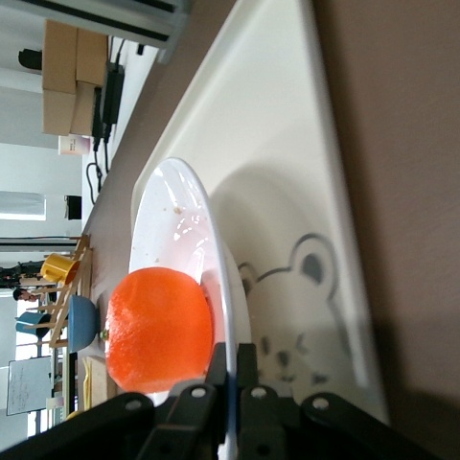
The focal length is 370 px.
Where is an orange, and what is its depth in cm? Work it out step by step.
Position in the image: (159, 345)
Edges: (159, 267), (159, 390)
Apparent size = 390 − 267 = 123 px
True size ≈ 6.8 cm
Depth = focal length × true size ÷ apparent size = 370 × 6.8 ÷ 123 = 20.5 cm
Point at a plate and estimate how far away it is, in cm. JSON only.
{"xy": [176, 235], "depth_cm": 25.3}
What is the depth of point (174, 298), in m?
0.212
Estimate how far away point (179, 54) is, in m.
0.373
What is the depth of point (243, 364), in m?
0.139
